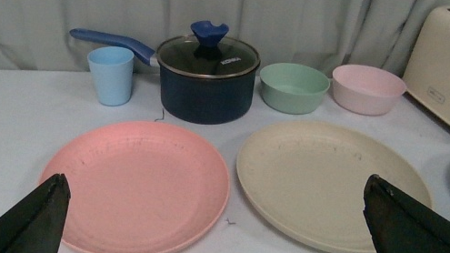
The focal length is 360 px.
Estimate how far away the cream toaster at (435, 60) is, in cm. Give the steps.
Physical size ≈ 18.1 cm
Endpoints: (435, 8), (435, 114)
Apparent size = 114 - 8 = 106 px
Distance = focal length * physical size / apparent size = 360 * 18.1 / 106 = 61.5 cm
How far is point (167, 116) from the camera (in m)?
0.600
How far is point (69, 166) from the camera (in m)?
0.468
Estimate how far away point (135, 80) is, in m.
0.705
